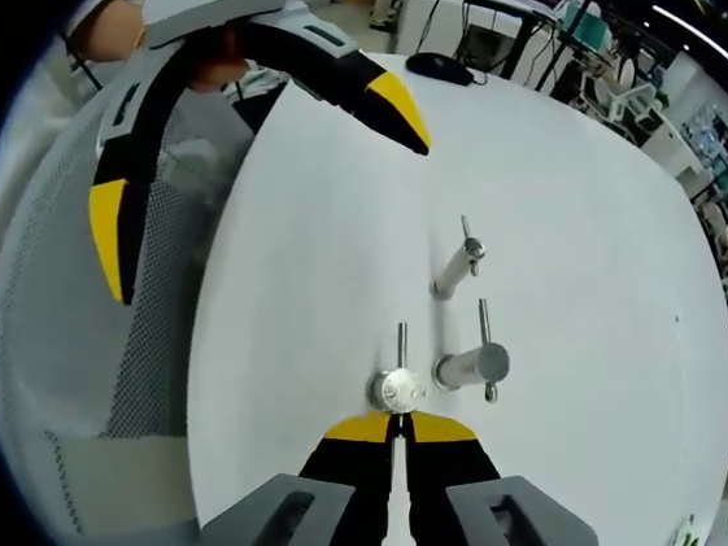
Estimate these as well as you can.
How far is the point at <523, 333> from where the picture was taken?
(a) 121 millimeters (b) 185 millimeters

b

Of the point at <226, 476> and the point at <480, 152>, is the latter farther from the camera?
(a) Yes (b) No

a

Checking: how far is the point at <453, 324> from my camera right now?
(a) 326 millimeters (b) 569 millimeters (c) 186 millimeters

c

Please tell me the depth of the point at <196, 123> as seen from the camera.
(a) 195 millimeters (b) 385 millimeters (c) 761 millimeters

a

